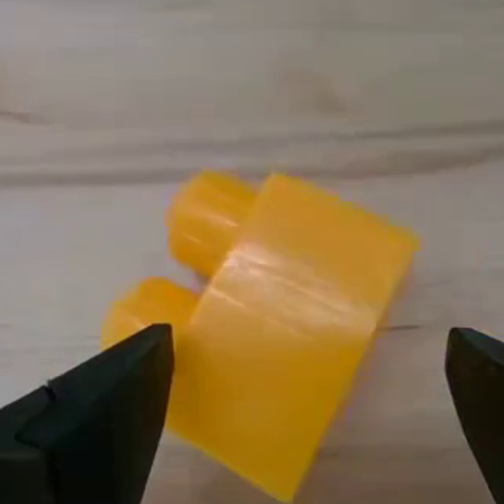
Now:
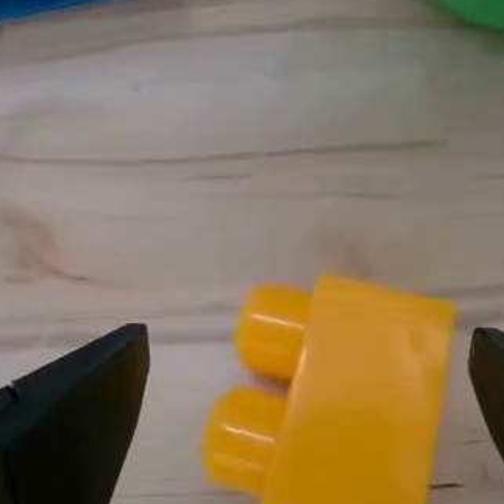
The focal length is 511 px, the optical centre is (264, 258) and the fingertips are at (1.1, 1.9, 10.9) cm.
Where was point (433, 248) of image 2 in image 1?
[412, 85]
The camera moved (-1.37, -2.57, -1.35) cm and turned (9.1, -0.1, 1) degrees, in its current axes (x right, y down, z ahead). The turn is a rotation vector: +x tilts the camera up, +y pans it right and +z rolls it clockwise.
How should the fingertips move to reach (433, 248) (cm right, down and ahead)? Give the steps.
In image 1: (412, 85)
Lens distortion: small
Without the rotation = (412, 85) rotated by (-9.1, 0.1, -1) degrees = (405, 169)
Disparity in y = 169 - 248 = -79 px
Pixels from centre = 169 - 258 = -89 px
Depth = (focal length * move down - pixels from centre * move ahead) / disparity = (511 * (-2.57) - (-89) * (-1.35)) / (-79) = (-1313.27 - 120.15) / (-79) = -1433.42 / (-79) = 18.1 cm
Right of the camera = (x - centre x) * depth / focal length = (433 - 264) * 18.1 / 511 = 6.0 cm
Down from the camera = (y - centre y) * depth / focal length = (248 - 258) * 18.1 / 511 = -0.4 cm
From the fingertips = (right, down, depth) - fingertips = (6.0, -0.4, 18.1) - (1.1, 1.9, 10.9) = (4.9, -2.3, 7.2) cm
Would closing now pinch that exact spot? no
